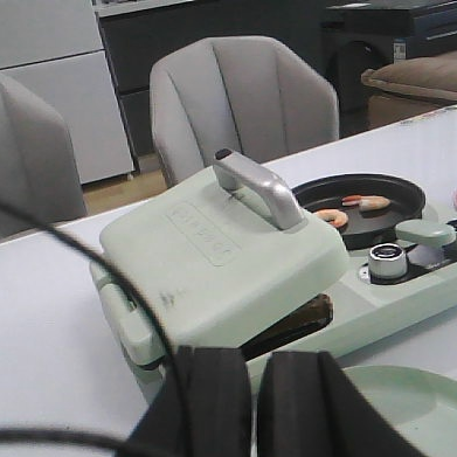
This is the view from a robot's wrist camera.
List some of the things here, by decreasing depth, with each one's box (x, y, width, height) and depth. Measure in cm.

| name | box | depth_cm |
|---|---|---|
| gray chair | [150, 36, 189, 150] | 146.7 |
| toy shrimp | [341, 195, 49, 17] | 65.5 |
| toy shrimp | [314, 209, 34, 20] | 63.7 |
| black frying pan | [292, 174, 133, 76] | 61.1 |

